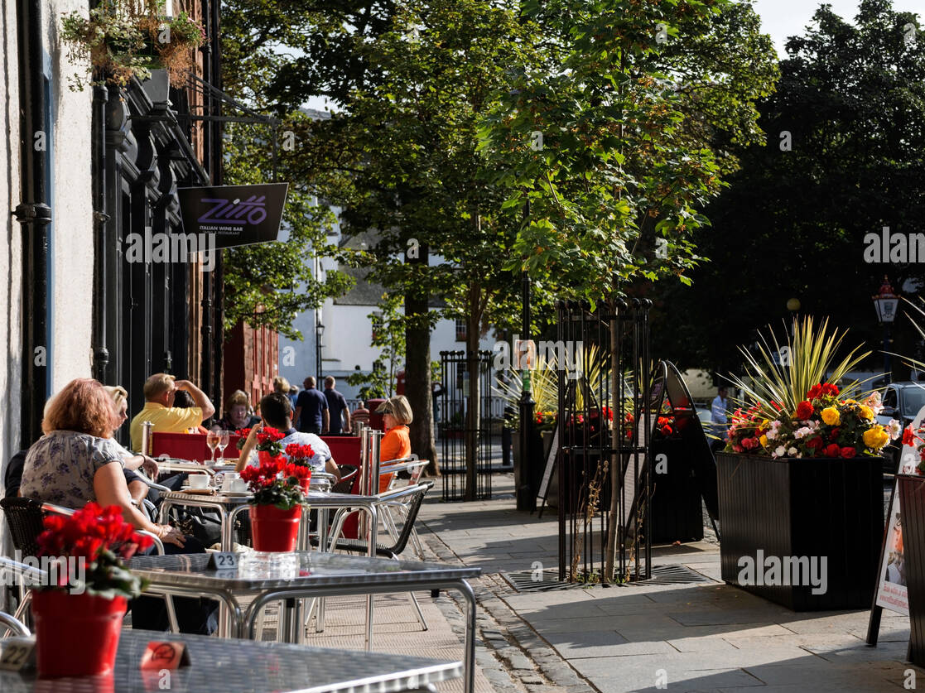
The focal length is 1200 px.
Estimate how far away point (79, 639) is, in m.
2.395
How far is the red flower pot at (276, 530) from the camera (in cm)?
412.1
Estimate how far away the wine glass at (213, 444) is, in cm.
835.9
